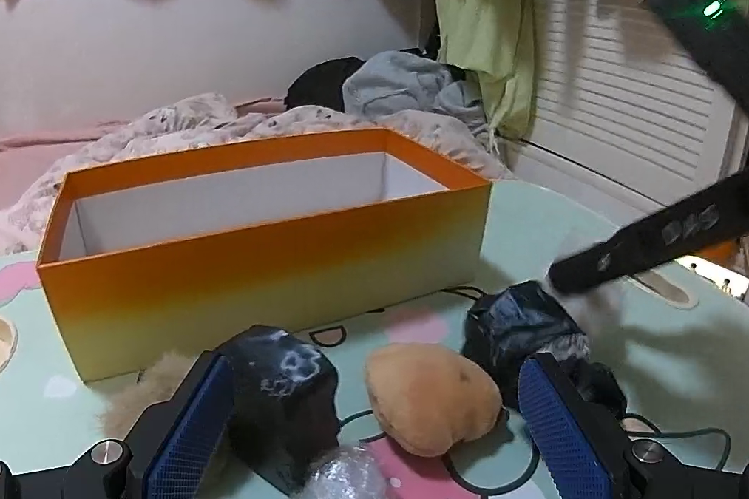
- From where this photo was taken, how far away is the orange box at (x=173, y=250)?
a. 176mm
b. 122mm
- a.
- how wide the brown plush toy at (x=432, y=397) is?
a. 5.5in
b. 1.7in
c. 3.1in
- b.
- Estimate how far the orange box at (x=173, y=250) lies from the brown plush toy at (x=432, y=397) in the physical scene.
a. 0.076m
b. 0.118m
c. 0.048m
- b.
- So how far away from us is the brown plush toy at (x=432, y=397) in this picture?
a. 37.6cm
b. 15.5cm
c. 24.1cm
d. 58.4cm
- b.
